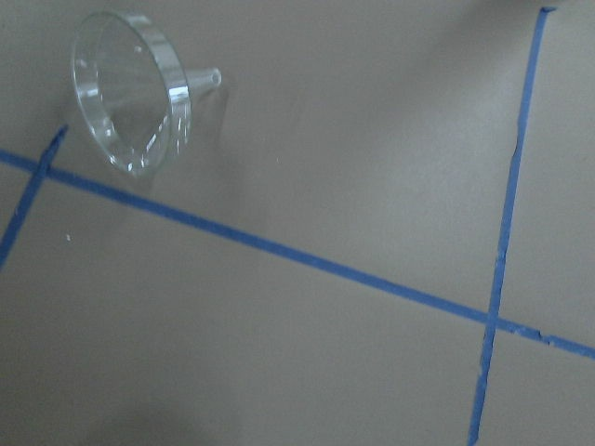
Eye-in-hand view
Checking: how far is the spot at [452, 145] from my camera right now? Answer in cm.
41.6 cm
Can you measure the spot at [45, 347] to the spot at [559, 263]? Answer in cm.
44.6 cm
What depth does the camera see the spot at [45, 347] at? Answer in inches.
12.6 in
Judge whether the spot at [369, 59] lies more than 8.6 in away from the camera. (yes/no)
yes
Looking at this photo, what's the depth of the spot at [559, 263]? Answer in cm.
40.7 cm
